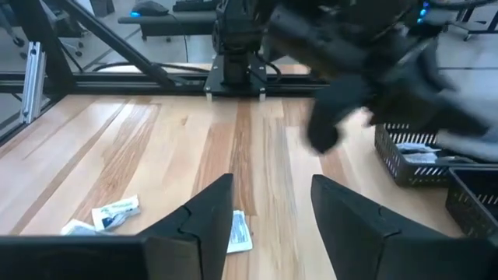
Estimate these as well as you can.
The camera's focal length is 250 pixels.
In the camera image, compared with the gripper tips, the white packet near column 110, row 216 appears lower.
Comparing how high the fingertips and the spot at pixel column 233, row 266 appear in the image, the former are higher.
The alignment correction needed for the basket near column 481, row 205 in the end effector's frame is 21.4 centimeters right and 8.8 centimeters down.
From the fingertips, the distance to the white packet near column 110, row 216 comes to 25.4 centimeters.
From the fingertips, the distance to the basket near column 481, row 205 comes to 25.5 centimeters.
